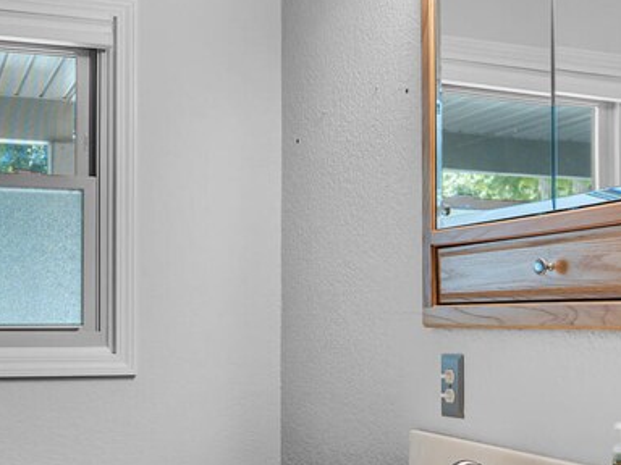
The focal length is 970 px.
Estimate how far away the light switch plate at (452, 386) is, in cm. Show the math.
Opposite edges: (452, 353), (452, 418)
Physical span ≈ 13.4 cm
Apparent span = 418 − 353 = 65 px
Distance = focal length × physical span ÷ apparent span = 970 × 13.4 ÷ 65 = 200.0 cm
